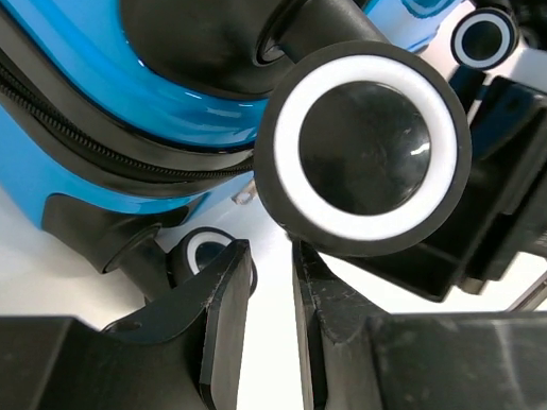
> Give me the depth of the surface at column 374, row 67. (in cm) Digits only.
10.7
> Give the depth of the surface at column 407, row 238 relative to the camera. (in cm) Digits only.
10.8
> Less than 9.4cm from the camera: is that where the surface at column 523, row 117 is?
no
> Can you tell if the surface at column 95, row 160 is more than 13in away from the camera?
no
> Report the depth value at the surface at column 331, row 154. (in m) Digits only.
0.108
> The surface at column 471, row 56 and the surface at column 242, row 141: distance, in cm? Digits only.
30.7
